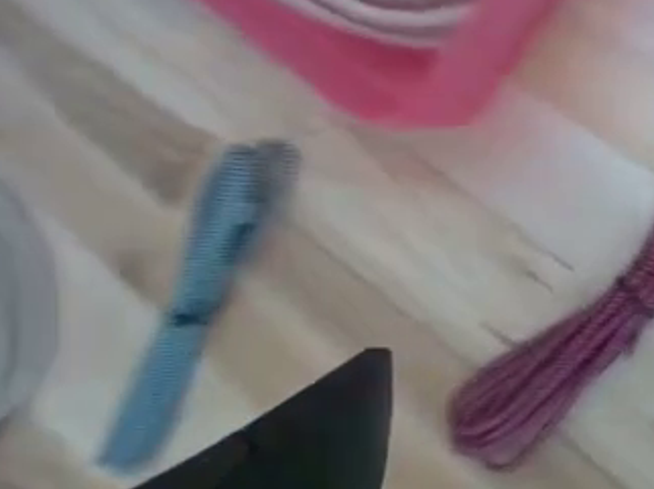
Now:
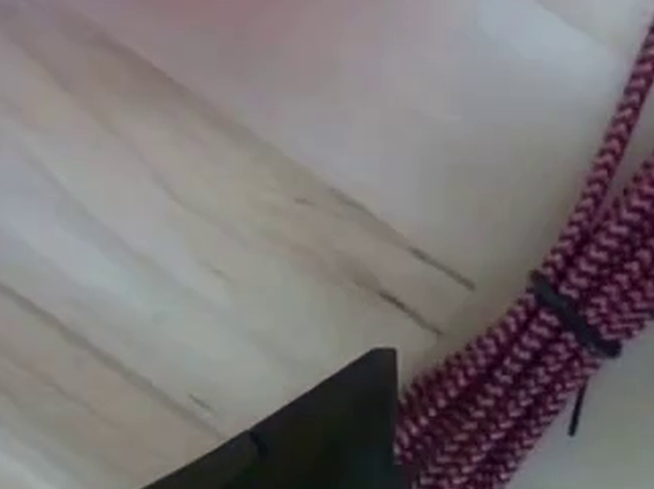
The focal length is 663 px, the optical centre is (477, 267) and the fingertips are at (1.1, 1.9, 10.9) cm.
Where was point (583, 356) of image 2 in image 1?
[637, 316]
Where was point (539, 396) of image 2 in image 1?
[613, 332]
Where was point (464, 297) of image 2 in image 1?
[566, 273]
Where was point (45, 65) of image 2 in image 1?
[386, 167]
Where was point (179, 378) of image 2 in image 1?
[430, 317]
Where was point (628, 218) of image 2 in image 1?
out of view
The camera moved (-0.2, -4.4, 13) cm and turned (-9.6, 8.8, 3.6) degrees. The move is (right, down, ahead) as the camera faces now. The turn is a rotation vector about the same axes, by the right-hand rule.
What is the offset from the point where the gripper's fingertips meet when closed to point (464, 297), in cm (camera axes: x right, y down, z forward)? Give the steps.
In image 1: (566, 273)
Lens distortion: small
With the camera's turn undone = (566, 273) rotated by (9.6, -8.8, -3.6) degrees = (461, 159)
Parallax in y = 159 - 297 = -138 px
Pixels from centre = 159 - 267 = -108 px
Depth = (focal length * move down - pixels from centre * move ahead) / parallax = (663 * (-4.4) - (-108) * 13) / (-138) = (-2917.2 - (-1404)) / (-138) = -1513.2 / (-138) = 11.0 cm
Right of the camera = (x - centre x) * depth / focal length = (464 - 477) * 11.0 / 663 = -0.2 cm
Down from the camera = (y - centre y) * depth / focal length = (297 - 267) * 11.0 / 663 = 0.5 cm
Offset = (right, down, depth) - fingertips = (-0.2, 0.5, 11.0) - (1.1, 1.9, 10.9) = (-1.3, -1.4, 0.1) cm
Would the fingertips close on that exact spot? maybe
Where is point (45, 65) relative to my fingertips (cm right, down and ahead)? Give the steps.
In image 1: (386, 167)
Lens distortion: small
With the camera's turn undone = (386, 167) rotated by (9.6, -8.8, -3.6) degrees = (263, 53)
Parallax in x = 263 - 45 = 218 px
Pixels from centre = 263 - 477 = -214 px
Depth = (focal length * move right - pixels from centre * move ahead) / parallax = (663 * (-0.2) - (-214) * 13) / 218 = (-132.6 - (-2782)) / 218 = 2649.4 / 218 = 12.2 cm
Right of the camera = (x - centre x) * depth / focal length = (45 - 477) * 12.2 / 663 = -7.9 cm
Down from the camera = (y - centre y) * depth / focal length = (65 - 267) * 12.2 / 663 = -3.7 cm
Offset = (right, down, depth) - fingertips = (-7.9, -3.7, 12.2) - (1.1, 1.9, 10.9) = (-9.0, -5.6, 1.3) cm
Would the fingertips close on that exact spot? no
